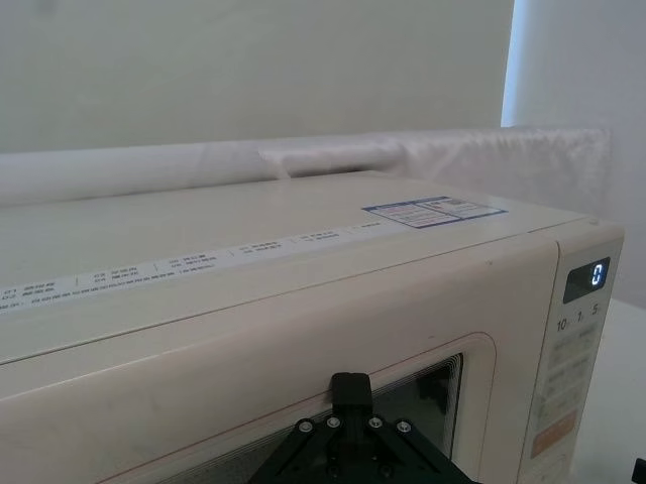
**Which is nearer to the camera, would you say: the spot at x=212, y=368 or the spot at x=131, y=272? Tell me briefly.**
The spot at x=212, y=368 is nearer.

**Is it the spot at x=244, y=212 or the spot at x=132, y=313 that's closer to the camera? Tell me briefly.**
The spot at x=132, y=313 is closer to the camera.

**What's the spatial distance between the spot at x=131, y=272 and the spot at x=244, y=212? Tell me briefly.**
They're about 4.9 inches apart.

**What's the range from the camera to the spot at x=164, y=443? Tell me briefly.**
About 5.3 inches.

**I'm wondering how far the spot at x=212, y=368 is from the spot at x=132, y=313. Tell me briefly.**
About 1.7 inches, straight-line.

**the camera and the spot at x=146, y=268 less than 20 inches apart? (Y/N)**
Y.

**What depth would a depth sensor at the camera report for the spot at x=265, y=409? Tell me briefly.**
I'd say 6.0 inches.

